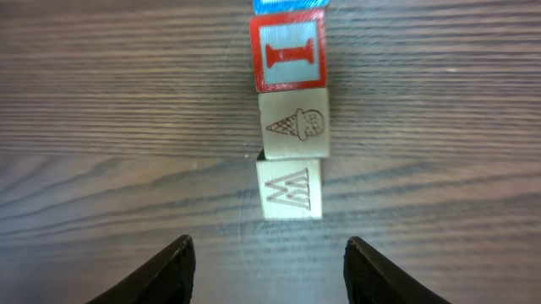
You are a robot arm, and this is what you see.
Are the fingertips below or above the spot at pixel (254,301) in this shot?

The fingertips appear above the spot at pixel (254,301) in the shot.

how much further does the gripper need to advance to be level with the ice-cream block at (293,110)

Still 4.1 cm.

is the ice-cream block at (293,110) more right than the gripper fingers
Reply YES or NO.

YES

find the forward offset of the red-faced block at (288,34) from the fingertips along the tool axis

I'd say 4.6 cm.

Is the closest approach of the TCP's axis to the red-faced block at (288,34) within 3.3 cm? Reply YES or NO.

NO

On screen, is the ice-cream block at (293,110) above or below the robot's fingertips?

In the picture, the ice-cream block at (293,110) is above the robot's fingertips.

